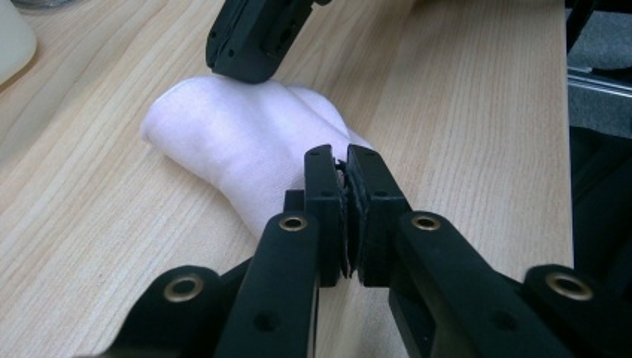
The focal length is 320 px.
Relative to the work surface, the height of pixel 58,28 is 0.0 centimetres.
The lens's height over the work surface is 11.4 centimetres.
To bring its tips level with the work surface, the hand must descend 1.6 centimetres.
